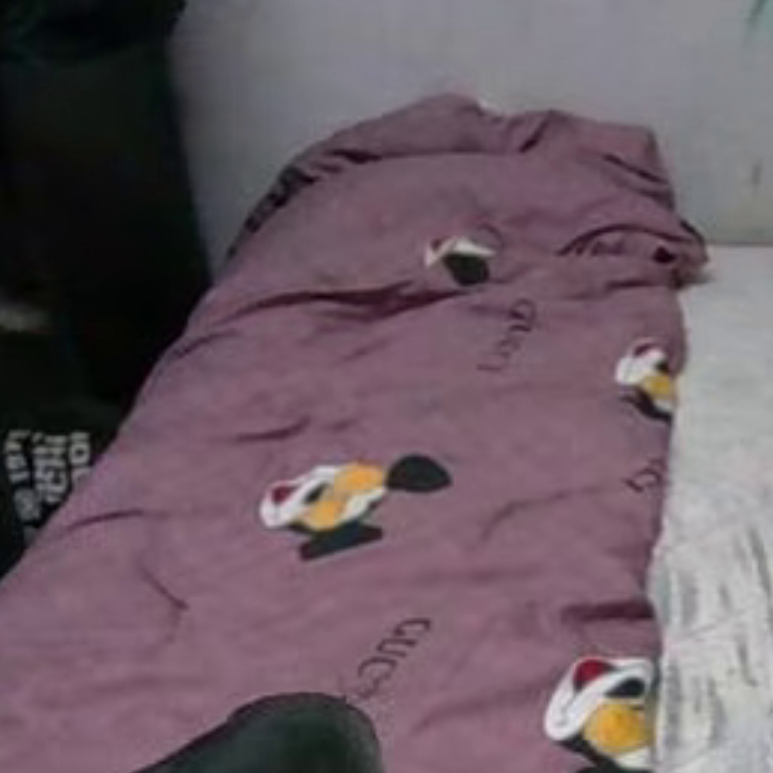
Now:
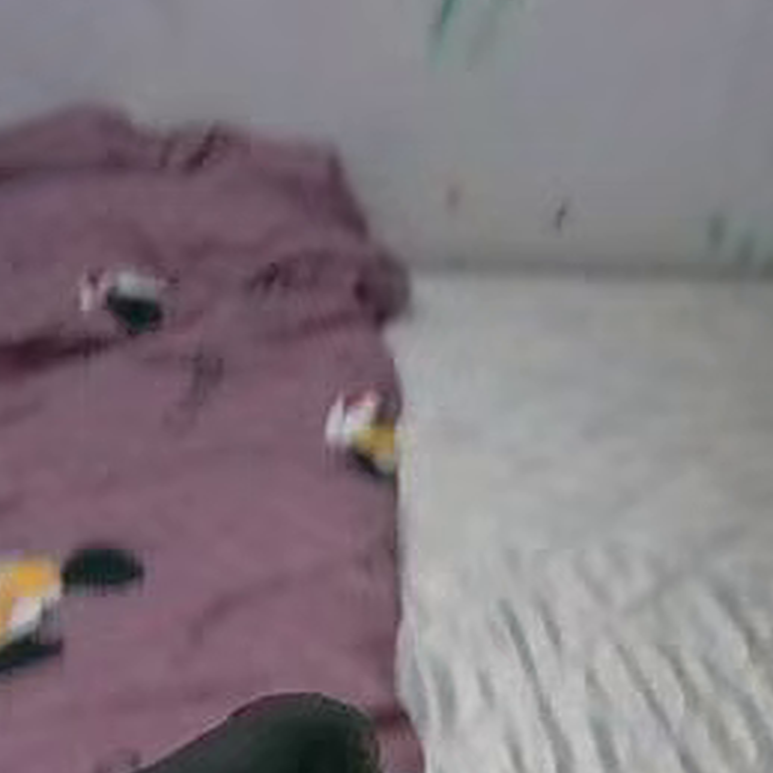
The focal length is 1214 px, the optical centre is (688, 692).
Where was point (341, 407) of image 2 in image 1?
[631, 356]
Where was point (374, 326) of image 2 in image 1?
[670, 288]
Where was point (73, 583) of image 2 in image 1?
[394, 485]
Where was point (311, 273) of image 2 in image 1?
[619, 241]
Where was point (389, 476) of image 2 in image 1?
[666, 416]
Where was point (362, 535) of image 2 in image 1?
[635, 463]
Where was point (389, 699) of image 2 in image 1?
[640, 596]
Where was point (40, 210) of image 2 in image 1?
[402, 184]
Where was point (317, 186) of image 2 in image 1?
[633, 165]
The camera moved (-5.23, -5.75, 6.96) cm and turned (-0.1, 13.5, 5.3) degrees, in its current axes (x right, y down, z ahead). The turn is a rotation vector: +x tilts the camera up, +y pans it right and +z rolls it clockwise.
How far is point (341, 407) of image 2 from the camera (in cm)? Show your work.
Match in image 1: (631, 356)
Lens distortion: small
Without the rotation = (631, 356) rotated by (0.1, -13.5, -5.3) degrees = (303, 360)
Shift in y = 360 − 407 = -47 px
Pixels from centre = 360 − 692 = -332 px
Depth = (focal length × move down − pixels from centre × move ahead) / shift = (1214 × (-5.75) − (-332) × 6.96) / (-47) = (-6980.5 − (-2310.72)) / (-47) = -4669.78 / (-47) = 99.4 cm
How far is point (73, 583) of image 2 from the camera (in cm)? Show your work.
Match in image 1: (394, 485)
Lens distortion: small
Without the rotation = (394, 485) rotated by (0.1, -13.5, -5.3) degrees = (46, 508)
Shift in y = 508 − 583 = -75 px
Pixels from centre = 508 − 692 = -184 px
Depth = (focal length × move down − pixels from centre × move ahead) / shift = (1214 × (-5.75) − (-184) × 6.96) / (-75) = (-6980.5 − (-1280.64)) / (-75) = -5699.86 / (-75) = 76.0 cm
